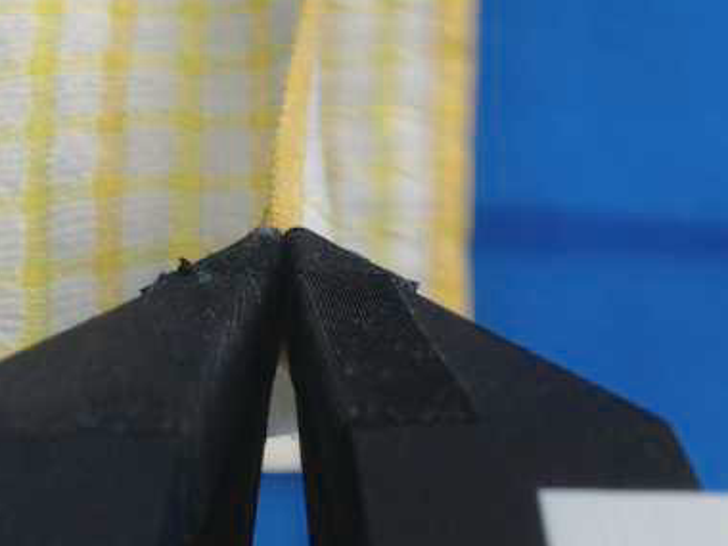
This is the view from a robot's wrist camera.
[request] So how far away from us is pixel [158, 186] in this picture?
[reply] 22.1 cm
[request] So how far away from us is pixel [464, 368] in this picture?
[reply] 10.7 cm
[request] So how far away from us is pixel [514, 238] in this picture?
[reply] 25.2 cm
[request] So how far away from us is pixel [640, 506] in this picture?
[reply] 7.9 cm
[request] So how far away from us is pixel [58, 181] in this picture?
[reply] 21.7 cm
